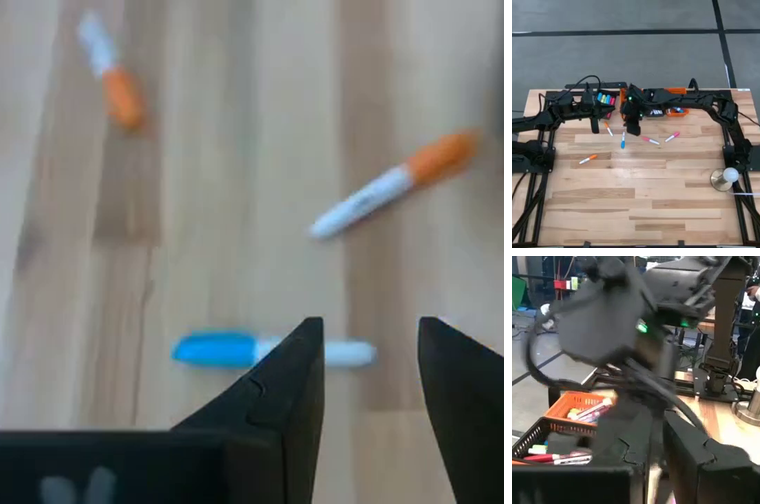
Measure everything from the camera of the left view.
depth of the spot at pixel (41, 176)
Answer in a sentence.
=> From the lens, the spot at pixel (41, 176) is about 27.3 cm away.
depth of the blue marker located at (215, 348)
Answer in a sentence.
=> The depth of the blue marker located at (215, 348) is 20.1 cm.
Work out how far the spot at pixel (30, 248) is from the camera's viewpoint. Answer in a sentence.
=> The spot at pixel (30, 248) has a depth from the camera of 26.0 cm.
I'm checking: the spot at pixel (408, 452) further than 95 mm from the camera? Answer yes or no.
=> yes
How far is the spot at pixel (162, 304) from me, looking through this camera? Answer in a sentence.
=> The spot at pixel (162, 304) sits 22.7 cm from the camera.
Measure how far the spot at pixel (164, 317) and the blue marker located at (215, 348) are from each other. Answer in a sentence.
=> Between the spot at pixel (164, 317) and the blue marker located at (215, 348), the distance is 3.6 cm.
